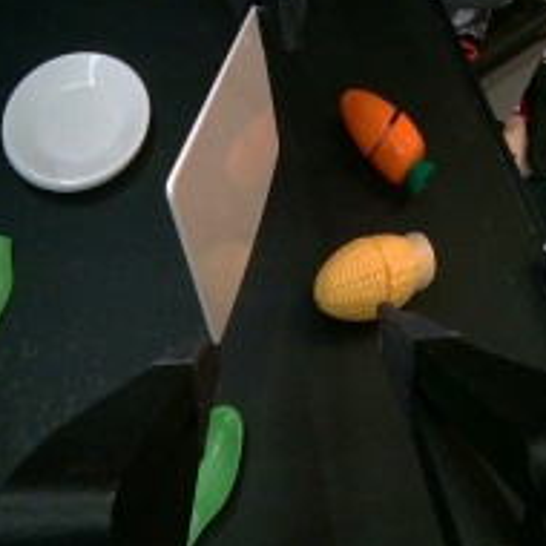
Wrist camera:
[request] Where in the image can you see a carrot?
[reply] x=383, y=133
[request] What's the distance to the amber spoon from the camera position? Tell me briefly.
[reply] I don't see the amber spoon anywhere in the frame.
